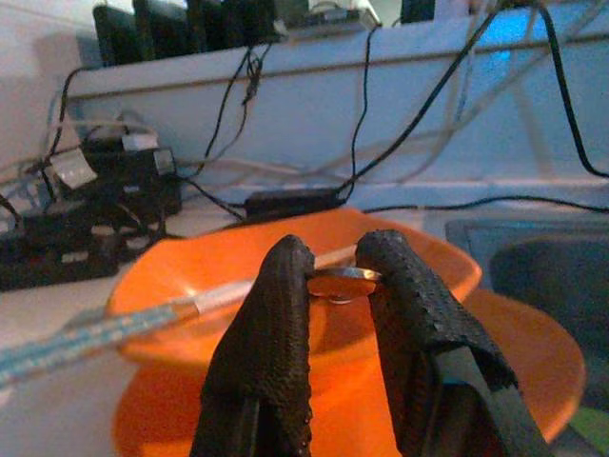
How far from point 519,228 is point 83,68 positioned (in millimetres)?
701

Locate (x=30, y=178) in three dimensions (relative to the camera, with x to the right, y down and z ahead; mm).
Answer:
(-434, -82, 605)

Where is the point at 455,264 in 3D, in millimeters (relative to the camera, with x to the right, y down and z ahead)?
(80, 18, 209)

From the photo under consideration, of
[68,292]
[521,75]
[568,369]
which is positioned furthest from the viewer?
[521,75]

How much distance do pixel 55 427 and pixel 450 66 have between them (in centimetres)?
50.0

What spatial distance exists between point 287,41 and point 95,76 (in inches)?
13.33

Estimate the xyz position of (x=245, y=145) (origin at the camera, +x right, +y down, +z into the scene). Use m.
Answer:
(-0.093, -0.129, 0.587)

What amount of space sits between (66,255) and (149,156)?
21.6 cm

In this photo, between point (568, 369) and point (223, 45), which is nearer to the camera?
point (568, 369)

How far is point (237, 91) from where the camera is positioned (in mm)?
560

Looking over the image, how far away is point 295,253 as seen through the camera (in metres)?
0.093

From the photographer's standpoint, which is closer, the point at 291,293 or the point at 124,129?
the point at 291,293

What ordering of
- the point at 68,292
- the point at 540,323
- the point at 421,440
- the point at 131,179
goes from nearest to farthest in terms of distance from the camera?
the point at 421,440, the point at 540,323, the point at 68,292, the point at 131,179

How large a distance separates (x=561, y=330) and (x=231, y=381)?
0.209m

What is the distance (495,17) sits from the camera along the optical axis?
1.391 feet

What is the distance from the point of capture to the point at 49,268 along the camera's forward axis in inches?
15.21

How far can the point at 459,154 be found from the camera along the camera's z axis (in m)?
0.510

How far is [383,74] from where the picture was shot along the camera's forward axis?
19.21 inches

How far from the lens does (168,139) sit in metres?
0.632

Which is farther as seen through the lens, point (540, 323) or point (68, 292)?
point (68, 292)

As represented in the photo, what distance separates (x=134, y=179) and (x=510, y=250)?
48.8 cm

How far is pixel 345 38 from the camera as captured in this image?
1.581ft

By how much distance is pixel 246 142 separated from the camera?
0.586m
